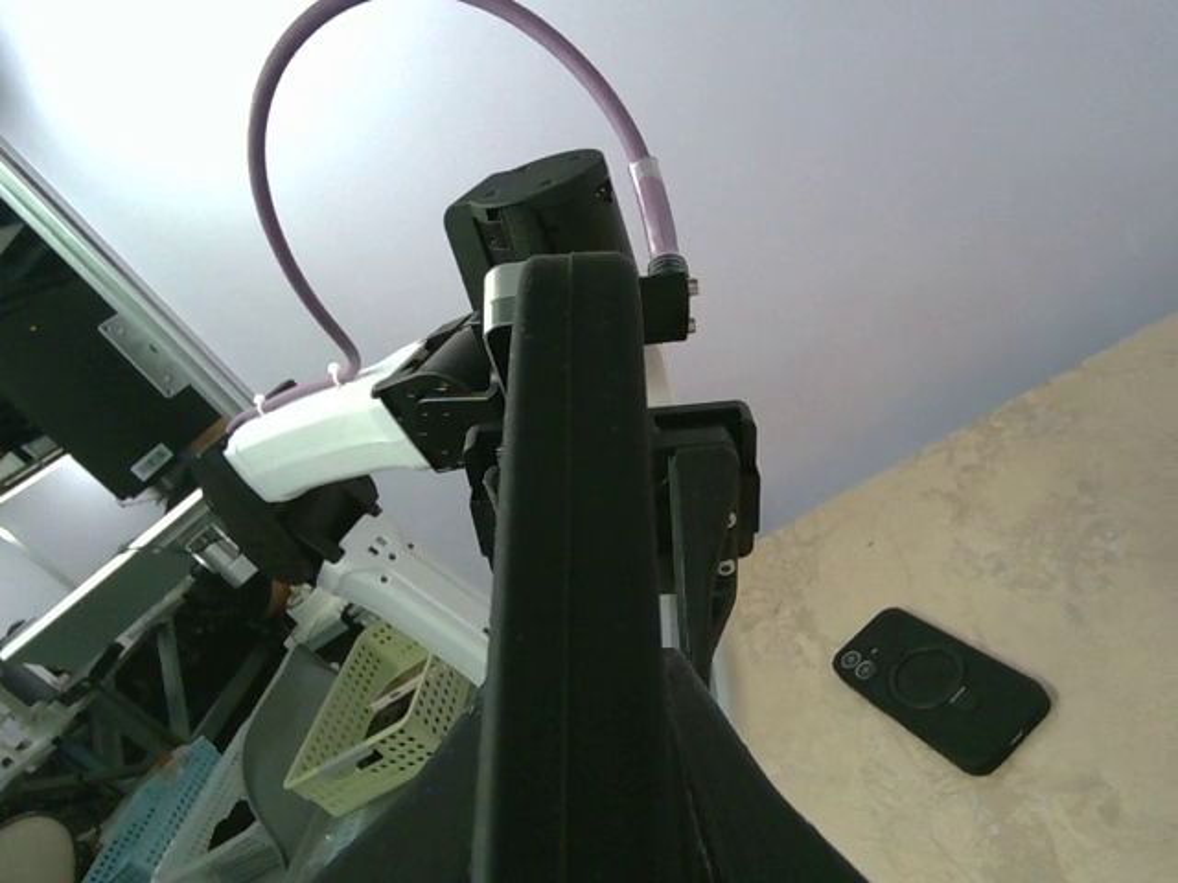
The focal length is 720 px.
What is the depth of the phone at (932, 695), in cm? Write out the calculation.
True size: about 7.5 cm
Edge pixels: (908, 729), (969, 645)
Size in pixels = sqrt((969 - 908)^2 + (729 - 645)^2) = 104 px
Depth = focal length * true size / size in pixels = 720 * 7.5 / 104 = 51.9 cm
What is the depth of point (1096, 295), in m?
0.70
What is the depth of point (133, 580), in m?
0.87
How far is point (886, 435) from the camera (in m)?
0.78
